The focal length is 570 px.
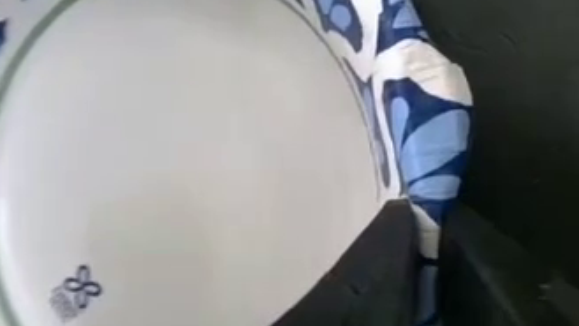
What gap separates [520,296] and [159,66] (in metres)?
0.128

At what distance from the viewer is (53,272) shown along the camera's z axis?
0.184 m

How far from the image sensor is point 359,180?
14.4cm

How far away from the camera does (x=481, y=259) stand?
0.076 meters

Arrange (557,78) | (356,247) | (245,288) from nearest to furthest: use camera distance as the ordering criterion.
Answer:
1. (356,247)
2. (557,78)
3. (245,288)

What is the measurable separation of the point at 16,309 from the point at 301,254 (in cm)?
9.2

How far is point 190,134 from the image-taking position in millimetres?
167

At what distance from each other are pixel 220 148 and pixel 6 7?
0.071 m

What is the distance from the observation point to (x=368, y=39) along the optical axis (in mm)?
108

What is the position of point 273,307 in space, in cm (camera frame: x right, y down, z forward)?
(-0.4, 3.9, 16.0)

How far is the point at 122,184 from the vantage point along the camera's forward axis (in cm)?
17.6

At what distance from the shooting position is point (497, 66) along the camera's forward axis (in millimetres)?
140

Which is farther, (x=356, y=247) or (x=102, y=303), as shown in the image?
(x=102, y=303)

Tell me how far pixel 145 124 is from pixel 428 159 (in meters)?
0.099

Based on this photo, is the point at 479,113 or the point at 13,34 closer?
the point at 479,113

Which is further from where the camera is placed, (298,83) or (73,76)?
(73,76)

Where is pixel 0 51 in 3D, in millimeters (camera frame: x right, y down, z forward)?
(-83, -33, 176)

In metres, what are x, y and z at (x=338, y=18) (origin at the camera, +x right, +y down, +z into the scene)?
(0.011, -0.031, 0.122)

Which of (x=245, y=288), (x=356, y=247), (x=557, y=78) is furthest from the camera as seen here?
(x=245, y=288)

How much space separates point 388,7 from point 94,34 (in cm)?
10.1

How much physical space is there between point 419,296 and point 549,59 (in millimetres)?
78

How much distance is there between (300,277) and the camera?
0.156m

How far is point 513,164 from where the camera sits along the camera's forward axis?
0.455 feet
